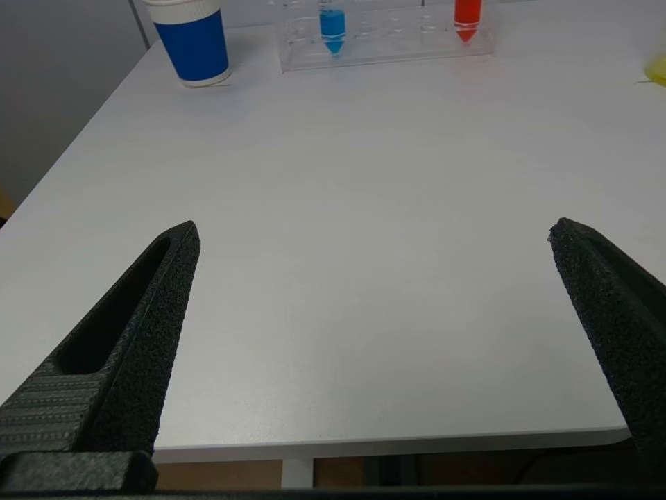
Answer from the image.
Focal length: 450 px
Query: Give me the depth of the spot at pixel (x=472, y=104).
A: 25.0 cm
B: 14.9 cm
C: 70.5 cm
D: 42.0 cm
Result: D
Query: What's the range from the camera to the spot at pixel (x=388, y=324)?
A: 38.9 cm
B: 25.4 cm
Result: B
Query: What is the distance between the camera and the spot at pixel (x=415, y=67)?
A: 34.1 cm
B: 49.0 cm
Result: B
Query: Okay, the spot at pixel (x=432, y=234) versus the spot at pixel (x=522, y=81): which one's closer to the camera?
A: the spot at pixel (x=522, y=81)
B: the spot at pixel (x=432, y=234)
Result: B
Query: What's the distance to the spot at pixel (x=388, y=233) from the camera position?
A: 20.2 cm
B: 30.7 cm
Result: B
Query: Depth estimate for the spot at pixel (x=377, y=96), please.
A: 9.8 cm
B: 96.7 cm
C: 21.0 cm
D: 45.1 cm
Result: D
